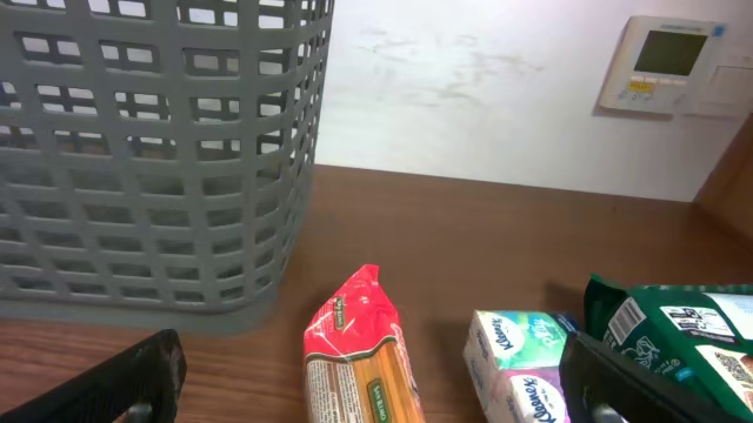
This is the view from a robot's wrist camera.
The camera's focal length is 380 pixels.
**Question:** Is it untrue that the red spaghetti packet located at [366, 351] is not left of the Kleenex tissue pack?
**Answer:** yes

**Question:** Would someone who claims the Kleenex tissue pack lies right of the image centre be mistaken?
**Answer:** no

